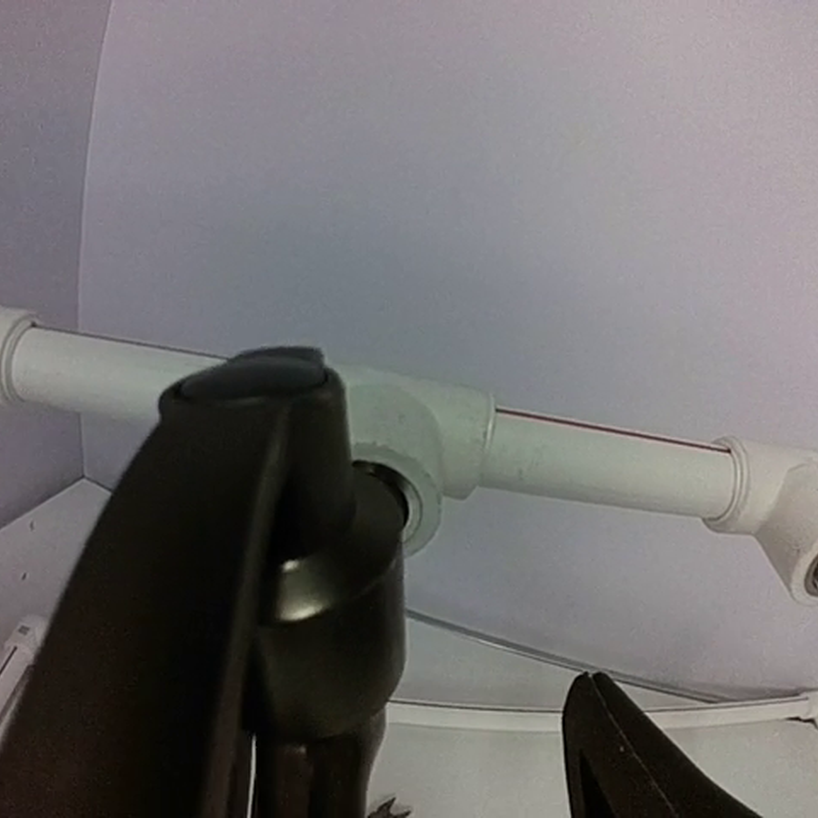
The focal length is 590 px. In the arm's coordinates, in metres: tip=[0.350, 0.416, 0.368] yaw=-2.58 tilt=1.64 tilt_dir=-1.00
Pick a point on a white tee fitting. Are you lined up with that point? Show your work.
White tee fitting: pixel (433, 430)
Where the gripper would land if lowered straight down: below the picture
Offset right in the picture ≈ 0.002 m
Offset up in the picture ≈ 0.069 m
Picture right, in the arm's axes = (cos(yaw), sin(yaw)) = (cos(-2.58), sin(-2.58)) = (-0.846, -0.533)
Picture up, in the arm's axes = (-sin(yaw), cos(yaw)) = (0.533, -0.846)
Move = offset right * picture right + offset up * picture up = 0.002 * (-0.846, -0.533) + 0.069 * (0.533, -0.846) = (0.035, -0.059) m
Goal = tip + move = (0.350, 0.416) + (0.035, -0.059) = (0.385, 0.357) m
Length of the move = sqrt(0.035^2 + (-0.059)^2) = 0.069 m
Lined up (within 0.02 m)? 0.069 >= 0.02, so no
